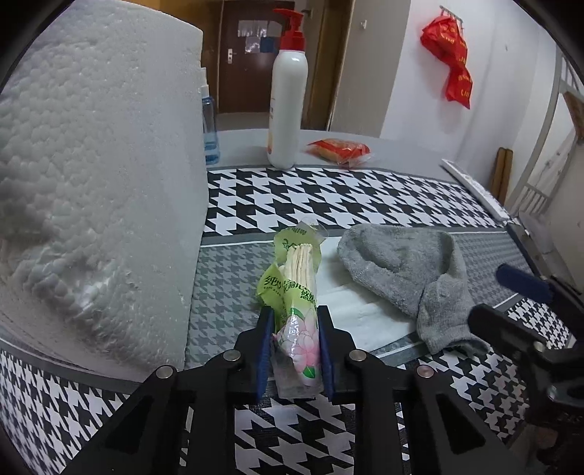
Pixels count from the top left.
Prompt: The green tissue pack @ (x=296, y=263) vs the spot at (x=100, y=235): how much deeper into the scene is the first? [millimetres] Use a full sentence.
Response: Seen from the camera, the green tissue pack @ (x=296, y=263) lies further off than the spot at (x=100, y=235) by about 71 millimetres.

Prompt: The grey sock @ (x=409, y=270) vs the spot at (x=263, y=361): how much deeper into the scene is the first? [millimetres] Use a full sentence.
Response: Seen from the camera, the grey sock @ (x=409, y=270) lies further off than the spot at (x=263, y=361) by about 53 millimetres.

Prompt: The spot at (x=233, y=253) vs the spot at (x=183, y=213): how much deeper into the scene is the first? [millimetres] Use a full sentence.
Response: Seen from the camera, the spot at (x=233, y=253) lies further off than the spot at (x=183, y=213) by about 47 millimetres.

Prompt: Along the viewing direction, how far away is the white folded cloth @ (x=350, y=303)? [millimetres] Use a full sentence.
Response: As far as I can tell, the white folded cloth @ (x=350, y=303) is 134 millimetres from the camera.

